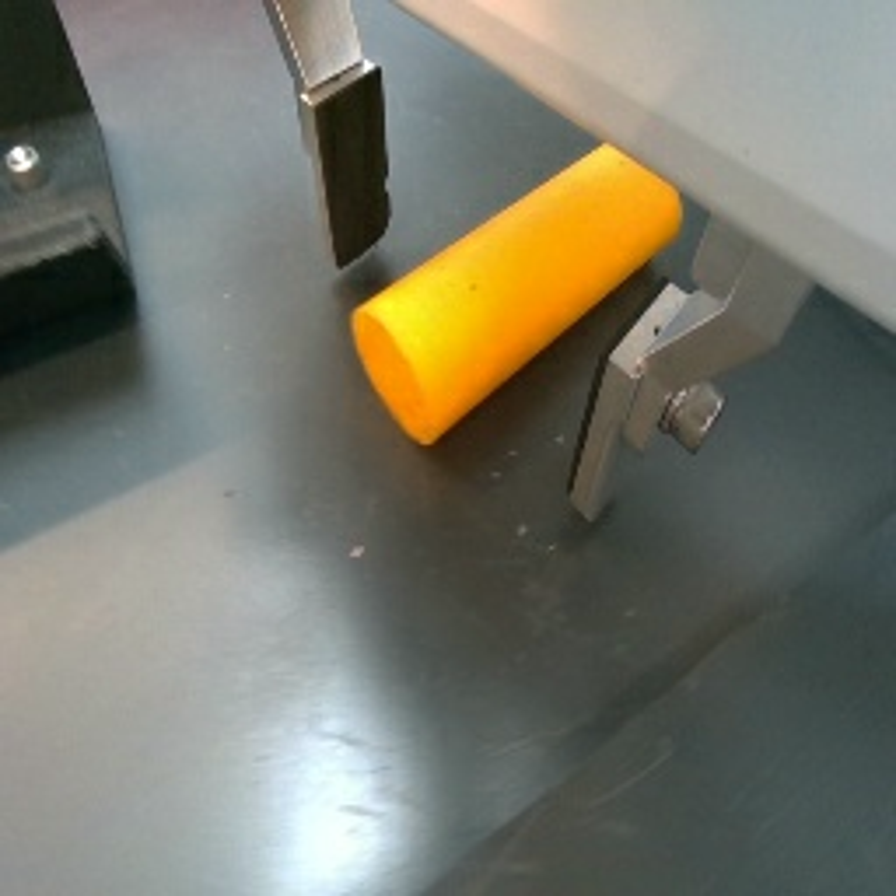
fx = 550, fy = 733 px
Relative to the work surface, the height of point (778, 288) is 6.3 centimeters.
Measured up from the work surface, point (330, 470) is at 0.0 centimeters.
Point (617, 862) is 2.1 centimeters above the work surface.
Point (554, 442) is 0.0 centimeters above the work surface.
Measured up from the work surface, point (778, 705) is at 2.0 centimeters.
